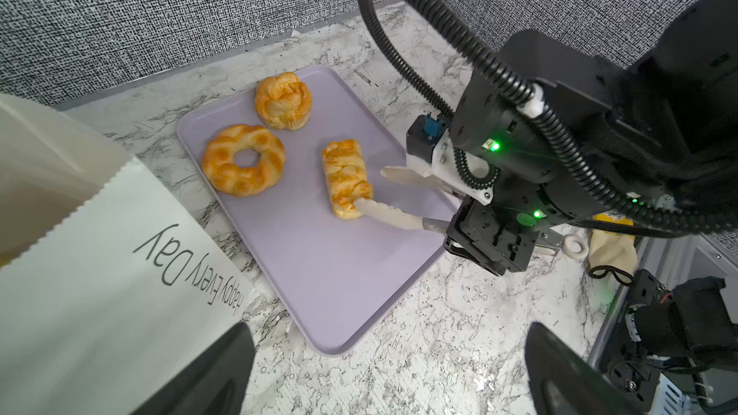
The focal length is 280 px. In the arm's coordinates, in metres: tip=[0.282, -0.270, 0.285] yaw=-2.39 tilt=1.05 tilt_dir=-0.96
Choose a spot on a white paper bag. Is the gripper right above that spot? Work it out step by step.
White paper bag: pixel (99, 314)
Spot straight below the gripper: (326, 360)
Offset right in the image ~ -0.114 m
Offset up in the image ~ 0.012 m
Image right, in the arm's axes = (cos(yaw), sin(yaw)) = (cos(-2.39), sin(-2.39)) = (-0.731, -0.683)
Image up, in the arm's axes = (-sin(yaw), cos(yaw)) = (0.683, -0.731)
Move = offset right * image right + offset up * image up = -0.114 * (-0.731, -0.683) + 0.012 * (0.683, -0.731) = (0.092, 0.069) m
New position = tip + move = (0.282, -0.270) + (0.092, 0.069) = (0.374, -0.201) m
Length of the move = sqrt(0.092**2 + 0.069**2) = 0.115 m
Lined up (within 0.02 m)? 0.115 >= 0.02, so no
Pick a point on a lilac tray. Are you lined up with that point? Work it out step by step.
Lilac tray: pixel (341, 268)
Spot straight below the gripper: (326, 360)
Offset right in the image ~ 0.010 m
Offset up in the image ~ 0.096 m
Image right, in the arm's axes = (cos(yaw), sin(yaw)) = (cos(-2.39), sin(-2.39)) = (-0.731, -0.683)
Image up, in the arm's axes = (-sin(yaw), cos(yaw)) = (0.683, -0.731)
Move = offset right * image right + offset up * image up = 0.010 * (-0.731, -0.683) + 0.096 * (0.683, -0.731) = (0.058, -0.077) m
New position = tip + move = (0.282, -0.270) + (0.058, -0.077) = (0.340, -0.347) m
Length of the move = sqrt(0.058**2 + (-0.077)**2) = 0.096 m
Lined up (within 0.02 m)? 0.096 >= 0.02, so no
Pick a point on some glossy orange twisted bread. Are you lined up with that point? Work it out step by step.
Glossy orange twisted bread: pixel (243, 181)
Spot straight below the gripper: (326, 360)
Offset right in the image ~ -0.128 m
Offset up in the image ~ 0.185 m
Image right, in the arm's axes = (cos(yaw), sin(yaw)) = (cos(-2.39), sin(-2.39)) = (-0.731, -0.683)
Image up, in the arm's axes = (-sin(yaw), cos(yaw)) = (0.683, -0.731)
Move = offset right * image right + offset up * image up = -0.128 * (-0.731, -0.683) + 0.185 * (0.683, -0.731) = (0.220, -0.048) m
New position = tip + move = (0.282, -0.270) + (0.220, -0.048) = (0.502, -0.318) m
Length of the move = sqrt(0.220**2 + (-0.048)**2) = 0.225 m
Lined up (within 0.02 m)? 0.225 >= 0.02, so no
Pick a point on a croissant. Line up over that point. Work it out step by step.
Croissant: pixel (344, 165)
Spot straight below the gripper: (326, 360)
Offset right in the image ~ 0.000 m
Offset up in the image ~ 0.216 m
Image right, in the arm's axes = (cos(yaw), sin(yaw)) = (cos(-2.39), sin(-2.39)) = (-0.731, -0.683)
Image up, in the arm's axes = (-sin(yaw), cos(yaw)) = (0.683, -0.731)
Move = offset right * image right + offset up * image up = 0.000 * (-0.731, -0.683) + 0.216 * (0.683, -0.731) = (0.148, -0.158) m
New position = tip + move = (0.282, -0.270) + (0.148, -0.158) = (0.430, -0.428) m
Length of the move = sqrt(0.148**2 + (-0.158)**2) = 0.216 m
Lined up already (within 0.02 m)? 0.216 >= 0.02, so no
